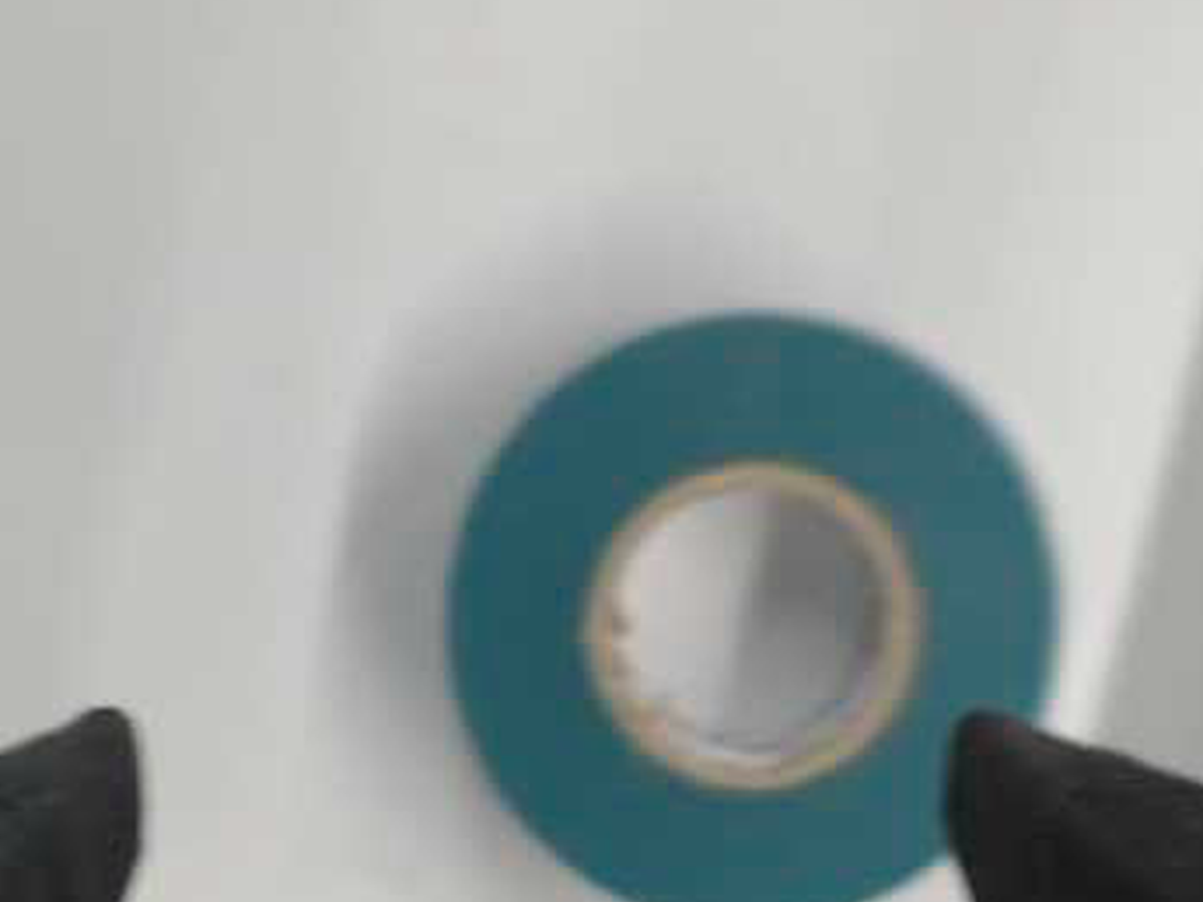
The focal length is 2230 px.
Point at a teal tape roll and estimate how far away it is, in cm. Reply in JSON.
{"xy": [785, 393], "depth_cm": 25.7}
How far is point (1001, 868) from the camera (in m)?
0.153
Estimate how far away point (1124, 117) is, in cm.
26.8
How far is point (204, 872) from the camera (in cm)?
28.5
